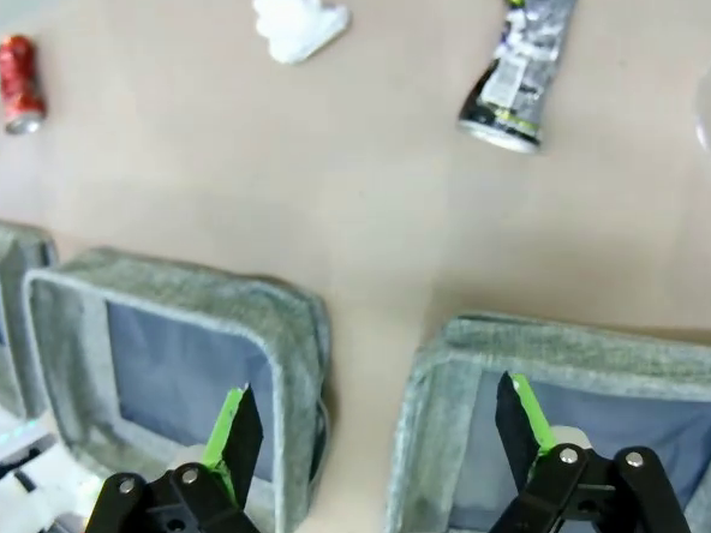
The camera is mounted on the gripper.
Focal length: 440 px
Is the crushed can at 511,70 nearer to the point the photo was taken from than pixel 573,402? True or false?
True
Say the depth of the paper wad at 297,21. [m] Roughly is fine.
Somewhere near 0.26 meters.
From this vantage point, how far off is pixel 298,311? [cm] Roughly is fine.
Somewhere near 31 centimeters.
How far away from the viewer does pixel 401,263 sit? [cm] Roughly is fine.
30 centimeters.
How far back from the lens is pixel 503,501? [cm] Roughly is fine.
Pixel 503,501 sits about 30 centimeters away.
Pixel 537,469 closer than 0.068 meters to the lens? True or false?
False
